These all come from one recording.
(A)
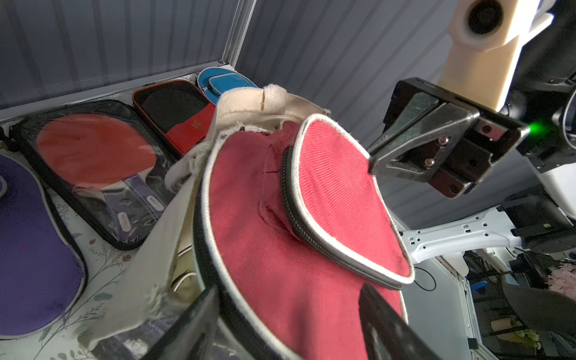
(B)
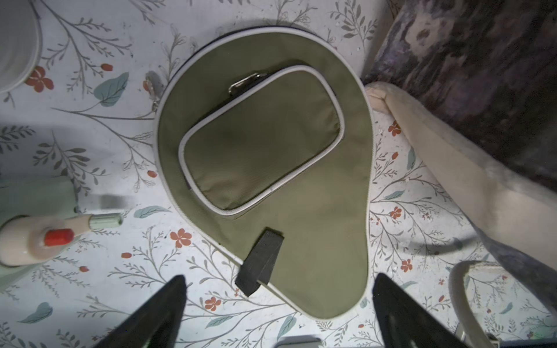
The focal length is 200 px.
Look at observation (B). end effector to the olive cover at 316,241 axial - 92 mm
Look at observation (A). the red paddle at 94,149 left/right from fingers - left 346 mm
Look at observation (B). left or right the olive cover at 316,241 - right
